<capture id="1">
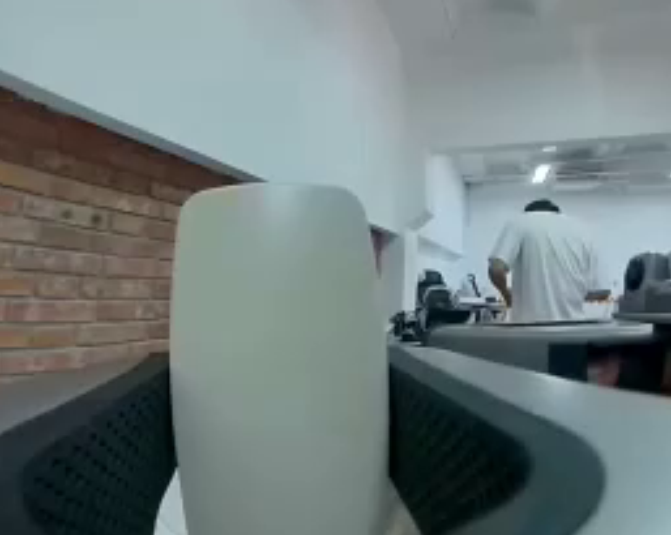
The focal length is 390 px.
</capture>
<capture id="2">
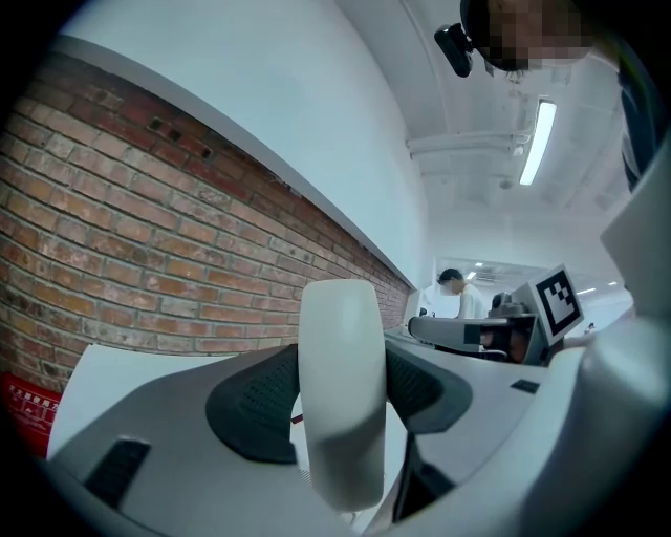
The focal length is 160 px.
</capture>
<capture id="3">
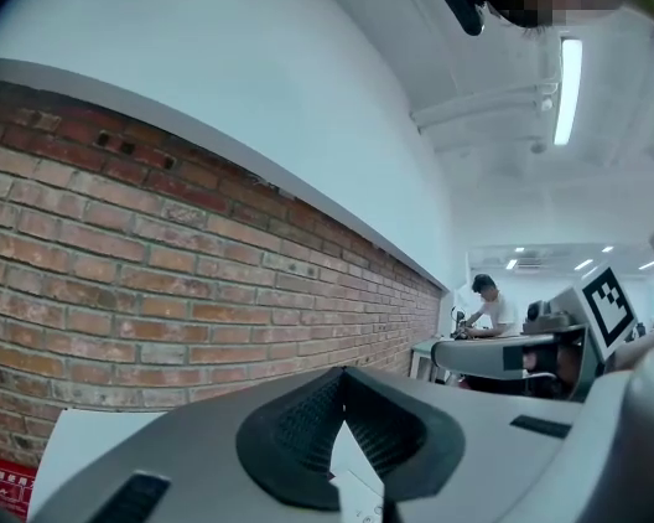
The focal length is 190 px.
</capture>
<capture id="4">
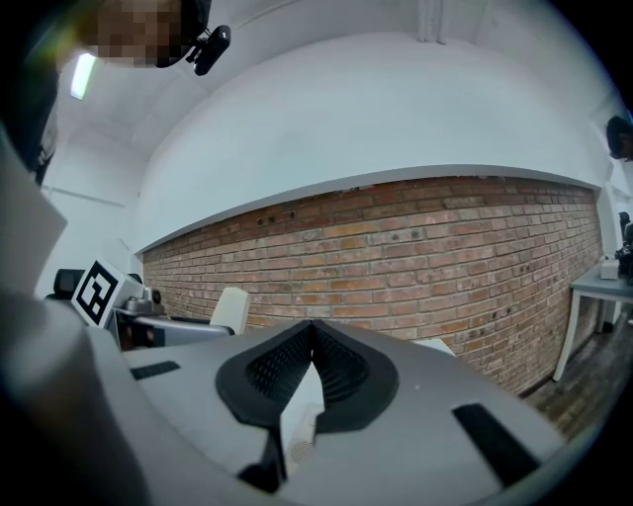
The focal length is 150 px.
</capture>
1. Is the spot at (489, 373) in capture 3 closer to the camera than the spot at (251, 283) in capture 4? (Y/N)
Y.
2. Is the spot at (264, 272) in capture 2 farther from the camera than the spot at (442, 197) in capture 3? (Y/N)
N.
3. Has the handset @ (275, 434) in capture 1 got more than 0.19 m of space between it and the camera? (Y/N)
N.
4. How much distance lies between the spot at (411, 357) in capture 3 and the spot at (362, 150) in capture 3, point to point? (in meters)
1.670
